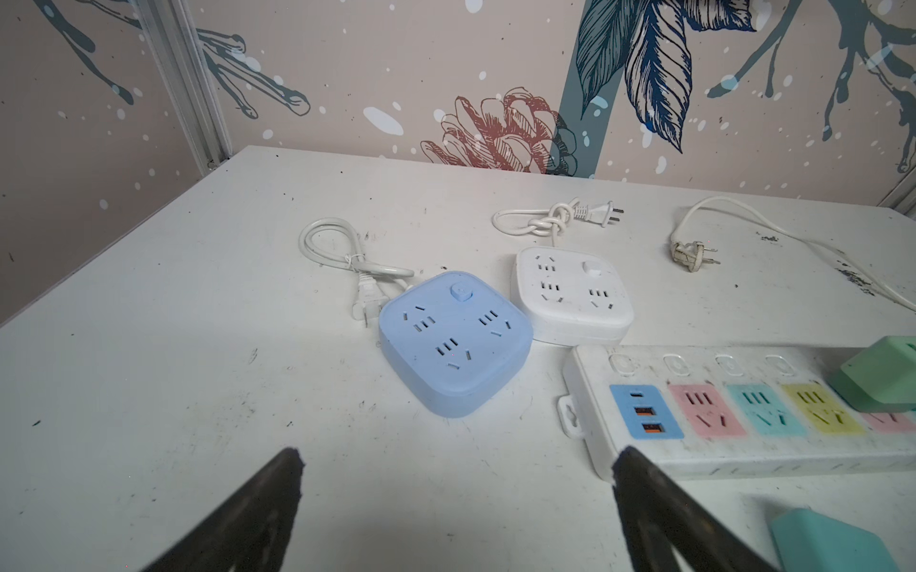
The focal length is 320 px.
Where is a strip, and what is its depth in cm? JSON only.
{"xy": [743, 461], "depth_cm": 18.4}
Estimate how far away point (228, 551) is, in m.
0.066
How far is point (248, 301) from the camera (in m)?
0.276
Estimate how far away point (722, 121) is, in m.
0.525
